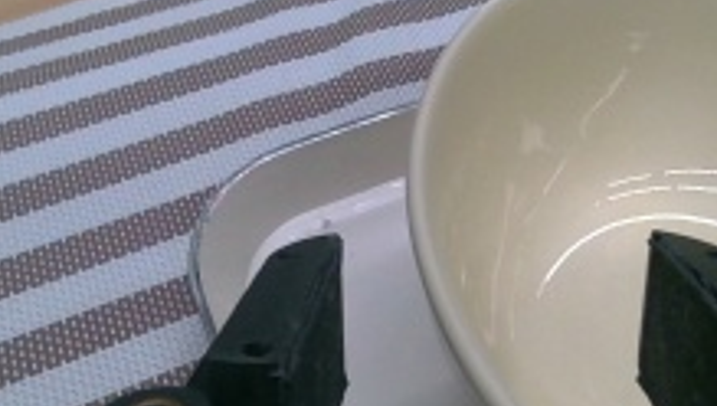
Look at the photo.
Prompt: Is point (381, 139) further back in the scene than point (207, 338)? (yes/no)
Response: Yes

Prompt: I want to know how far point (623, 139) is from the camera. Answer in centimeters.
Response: 13.9

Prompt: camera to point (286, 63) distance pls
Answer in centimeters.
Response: 21.4

